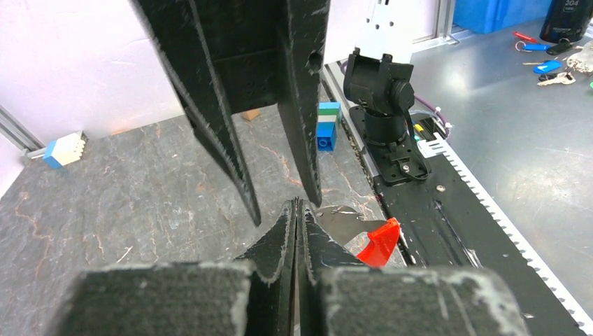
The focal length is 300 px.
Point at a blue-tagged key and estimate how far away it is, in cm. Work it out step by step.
Location: (548, 66)
Edges: (534, 72), (559, 61)
Size in pixels = √((559 - 534)² + (72 - 61)²) = 27 px
True size ≈ 4.7 cm
Distance from the camera = focal length × true size / size in pixels = 300 × 4.7 / 27 = 52.2 cm
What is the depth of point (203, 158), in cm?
56.6
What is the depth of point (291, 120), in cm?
16.5
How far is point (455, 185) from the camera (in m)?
0.41
